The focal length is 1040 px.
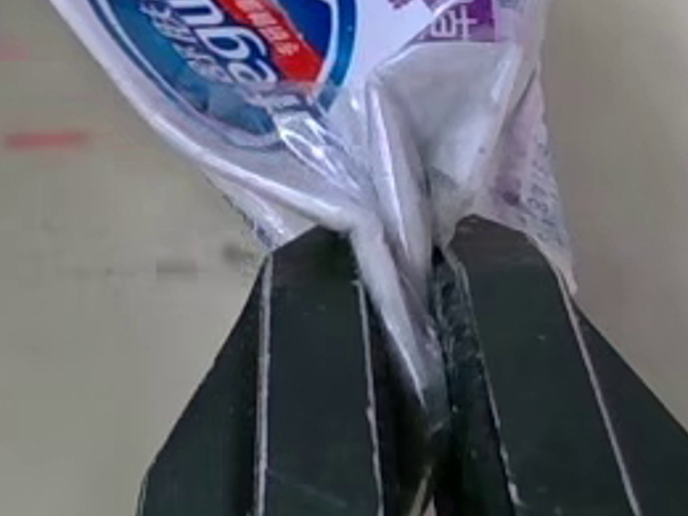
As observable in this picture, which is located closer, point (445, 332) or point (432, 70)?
point (445, 332)

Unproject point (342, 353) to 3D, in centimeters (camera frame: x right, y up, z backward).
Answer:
(0.0, -0.6, -7.1)

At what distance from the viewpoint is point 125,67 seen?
110 millimetres

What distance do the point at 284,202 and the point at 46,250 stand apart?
0.04 metres

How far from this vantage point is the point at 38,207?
0.13 meters

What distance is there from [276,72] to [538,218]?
3.2 centimetres

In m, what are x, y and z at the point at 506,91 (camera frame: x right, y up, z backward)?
(0.017, 0.018, -0.109)

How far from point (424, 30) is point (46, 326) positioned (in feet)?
0.19

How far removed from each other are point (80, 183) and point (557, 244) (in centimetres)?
6.2

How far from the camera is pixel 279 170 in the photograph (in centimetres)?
10.2

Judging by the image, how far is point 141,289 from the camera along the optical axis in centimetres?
12.8

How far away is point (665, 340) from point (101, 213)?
7.4 cm

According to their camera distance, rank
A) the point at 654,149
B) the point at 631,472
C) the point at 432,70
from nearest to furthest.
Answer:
the point at 631,472
the point at 432,70
the point at 654,149

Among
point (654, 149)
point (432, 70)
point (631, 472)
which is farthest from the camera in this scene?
point (654, 149)

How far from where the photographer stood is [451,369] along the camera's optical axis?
0.08 meters

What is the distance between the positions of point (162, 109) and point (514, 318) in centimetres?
5.0

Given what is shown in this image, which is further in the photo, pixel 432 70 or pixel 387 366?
pixel 432 70

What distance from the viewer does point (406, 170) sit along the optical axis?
0.318ft

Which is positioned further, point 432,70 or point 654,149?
point 654,149

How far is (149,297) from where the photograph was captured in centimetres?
12.8

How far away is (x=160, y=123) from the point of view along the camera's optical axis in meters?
0.11

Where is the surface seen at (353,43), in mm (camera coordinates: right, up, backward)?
(1, 23, -108)

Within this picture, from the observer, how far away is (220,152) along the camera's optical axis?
0.10 meters
